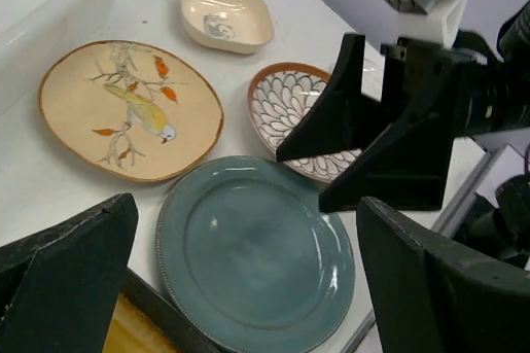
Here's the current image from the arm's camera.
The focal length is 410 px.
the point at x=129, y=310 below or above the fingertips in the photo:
below
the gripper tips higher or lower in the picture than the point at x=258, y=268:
higher
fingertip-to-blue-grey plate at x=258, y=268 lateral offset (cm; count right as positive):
0.5
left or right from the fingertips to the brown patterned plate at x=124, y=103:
left
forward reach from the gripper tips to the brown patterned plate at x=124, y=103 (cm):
26.5
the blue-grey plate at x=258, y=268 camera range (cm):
42.1
